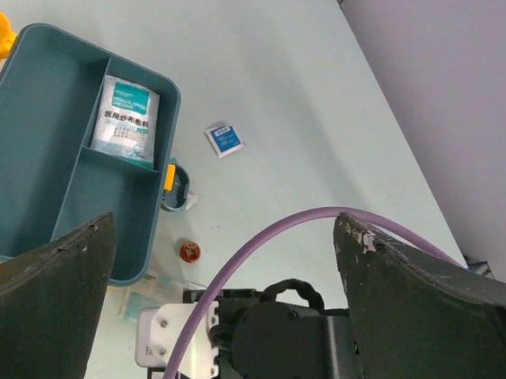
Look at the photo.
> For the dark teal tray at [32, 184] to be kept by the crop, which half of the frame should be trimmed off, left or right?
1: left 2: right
2
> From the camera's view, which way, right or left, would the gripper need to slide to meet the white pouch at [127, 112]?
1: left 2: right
1
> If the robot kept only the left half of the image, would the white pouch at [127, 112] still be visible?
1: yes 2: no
1
